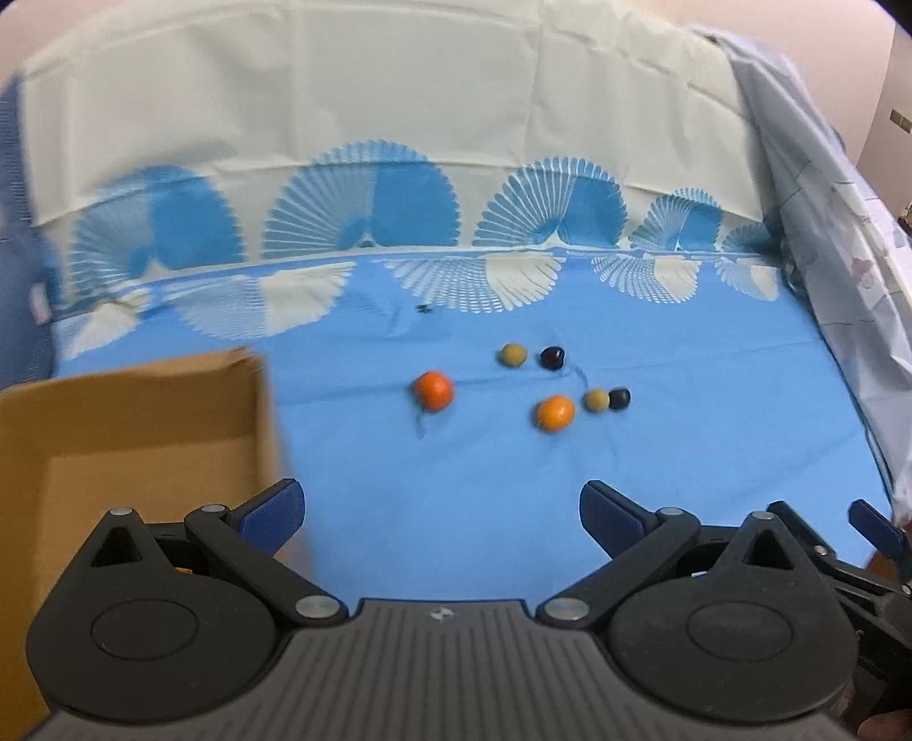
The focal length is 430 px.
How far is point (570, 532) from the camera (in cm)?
35.5
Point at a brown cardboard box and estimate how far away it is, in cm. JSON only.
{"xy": [169, 438], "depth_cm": 32.2}
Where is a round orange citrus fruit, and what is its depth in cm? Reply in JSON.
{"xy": [432, 387], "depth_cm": 40.9}
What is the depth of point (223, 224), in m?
0.468
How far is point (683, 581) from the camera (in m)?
0.061
